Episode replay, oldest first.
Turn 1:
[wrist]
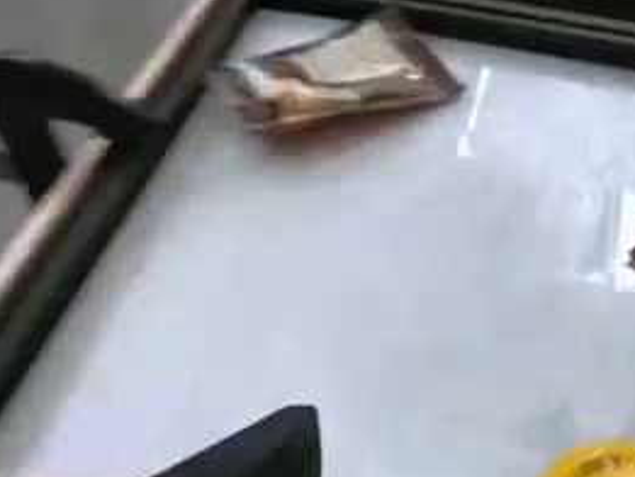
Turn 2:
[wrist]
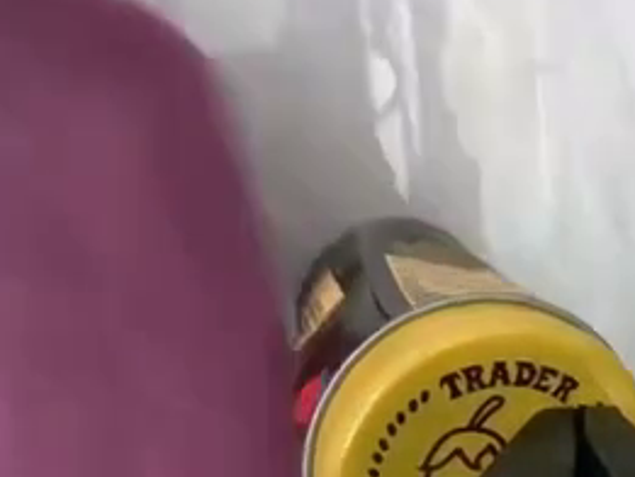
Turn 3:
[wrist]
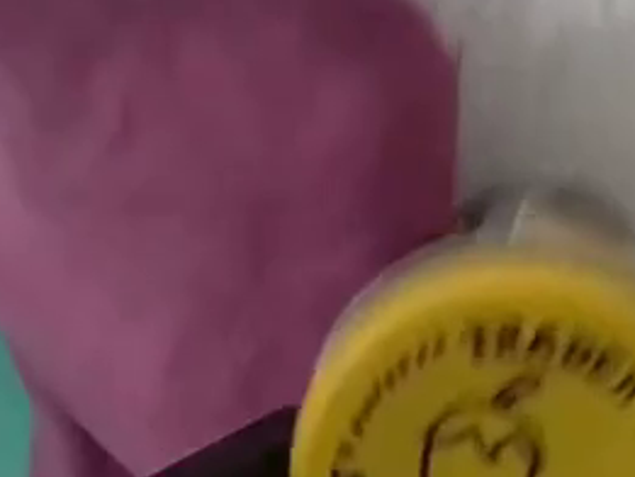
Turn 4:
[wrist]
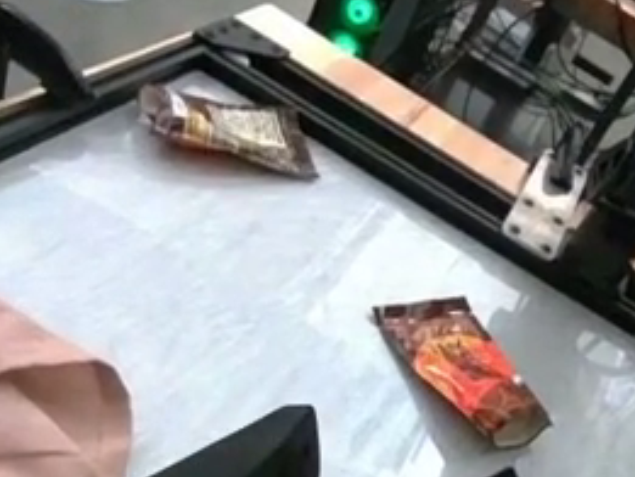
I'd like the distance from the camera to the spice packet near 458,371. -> 50.6 centimetres.
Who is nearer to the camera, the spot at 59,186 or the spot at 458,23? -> The spot at 59,186.
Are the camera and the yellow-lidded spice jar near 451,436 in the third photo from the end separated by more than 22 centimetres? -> No.
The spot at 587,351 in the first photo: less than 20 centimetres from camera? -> No.
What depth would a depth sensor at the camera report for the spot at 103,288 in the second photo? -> 18.8 centimetres.
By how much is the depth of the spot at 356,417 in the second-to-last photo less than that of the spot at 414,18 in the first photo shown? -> 41.9 centimetres.
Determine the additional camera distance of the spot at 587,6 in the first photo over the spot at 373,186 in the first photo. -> 7.8 centimetres.
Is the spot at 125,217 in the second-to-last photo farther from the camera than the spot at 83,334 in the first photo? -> No.
